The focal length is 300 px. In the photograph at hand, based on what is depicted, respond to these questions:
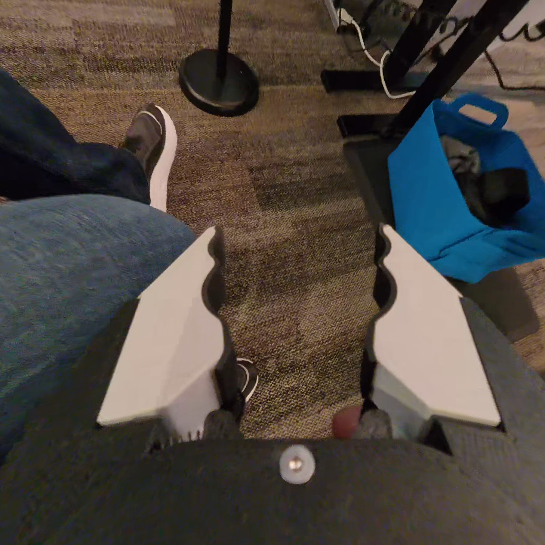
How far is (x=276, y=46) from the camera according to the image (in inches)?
41.32

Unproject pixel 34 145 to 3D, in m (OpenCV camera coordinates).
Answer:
(-0.292, -0.160, 0.397)

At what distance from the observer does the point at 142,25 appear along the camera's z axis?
94.7 centimetres

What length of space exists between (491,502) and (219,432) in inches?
1.79

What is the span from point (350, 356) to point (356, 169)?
59.9 cm

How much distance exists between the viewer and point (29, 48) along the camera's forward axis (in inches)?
33.26

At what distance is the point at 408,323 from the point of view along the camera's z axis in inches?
3.11

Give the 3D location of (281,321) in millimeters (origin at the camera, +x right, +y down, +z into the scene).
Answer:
(30, 125, 797)

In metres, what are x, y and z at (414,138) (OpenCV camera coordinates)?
(0.415, -0.389, 0.811)

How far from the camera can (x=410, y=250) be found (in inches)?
4.21

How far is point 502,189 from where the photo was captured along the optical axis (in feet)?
2.040

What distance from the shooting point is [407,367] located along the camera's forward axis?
6.8cm

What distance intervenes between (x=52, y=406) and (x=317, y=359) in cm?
76.8

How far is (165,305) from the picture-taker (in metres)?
0.090

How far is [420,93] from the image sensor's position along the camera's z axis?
0.927m

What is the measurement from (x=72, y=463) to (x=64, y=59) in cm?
114.5

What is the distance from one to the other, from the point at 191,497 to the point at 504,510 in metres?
0.047
